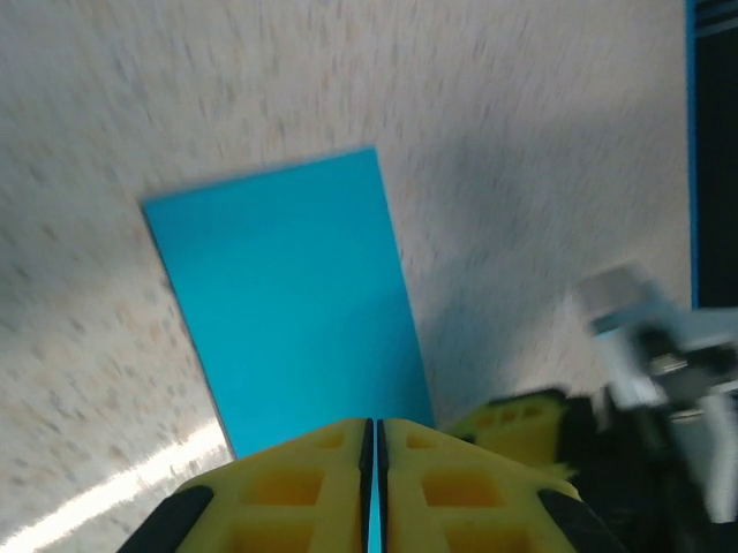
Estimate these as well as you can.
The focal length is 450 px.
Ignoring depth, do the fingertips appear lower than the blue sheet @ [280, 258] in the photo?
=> yes
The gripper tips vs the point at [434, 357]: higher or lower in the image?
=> lower
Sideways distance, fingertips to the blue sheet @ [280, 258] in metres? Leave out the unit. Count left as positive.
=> 0.035
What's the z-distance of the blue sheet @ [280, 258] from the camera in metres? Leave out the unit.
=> 0.166
